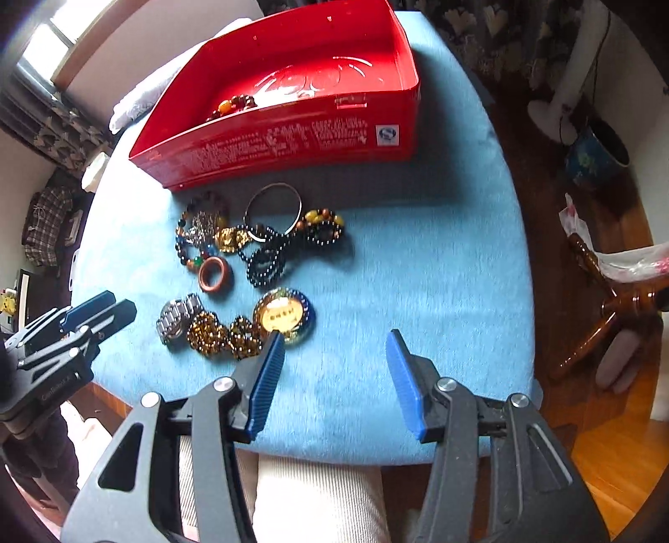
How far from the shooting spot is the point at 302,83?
0.730ft

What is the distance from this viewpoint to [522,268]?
14.0 cm

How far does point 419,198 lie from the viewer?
16.5 centimetres

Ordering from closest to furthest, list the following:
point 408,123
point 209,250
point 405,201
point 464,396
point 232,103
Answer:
1. point 464,396
2. point 408,123
3. point 405,201
4. point 209,250
5. point 232,103

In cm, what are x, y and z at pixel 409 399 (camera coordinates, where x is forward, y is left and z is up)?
(7.7, -2.5, -4.3)

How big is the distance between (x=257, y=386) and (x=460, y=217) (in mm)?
155

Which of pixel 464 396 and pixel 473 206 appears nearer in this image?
pixel 464 396

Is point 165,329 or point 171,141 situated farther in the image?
point 165,329

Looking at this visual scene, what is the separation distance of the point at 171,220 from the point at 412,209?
219 millimetres

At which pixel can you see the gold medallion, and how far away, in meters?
(284, 315), 0.159 meters

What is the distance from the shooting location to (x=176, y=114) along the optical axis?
0.684ft

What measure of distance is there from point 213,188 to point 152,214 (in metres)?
0.089

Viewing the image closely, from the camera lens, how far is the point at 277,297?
0.163 m

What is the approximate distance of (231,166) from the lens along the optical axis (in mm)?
185

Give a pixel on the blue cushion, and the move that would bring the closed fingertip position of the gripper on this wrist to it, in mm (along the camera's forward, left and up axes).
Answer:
[418, 293], offset (22, -50, 25)

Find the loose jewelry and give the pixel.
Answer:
(252, 267)

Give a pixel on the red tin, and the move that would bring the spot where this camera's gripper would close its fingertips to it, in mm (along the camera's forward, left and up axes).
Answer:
(293, 138), offset (28, 30, 130)

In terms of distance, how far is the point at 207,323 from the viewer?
0.164 m

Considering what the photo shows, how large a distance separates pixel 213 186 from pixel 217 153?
0.150ft

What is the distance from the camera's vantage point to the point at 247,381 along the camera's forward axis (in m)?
0.081

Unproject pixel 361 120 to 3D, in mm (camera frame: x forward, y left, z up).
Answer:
(139, -16, 96)
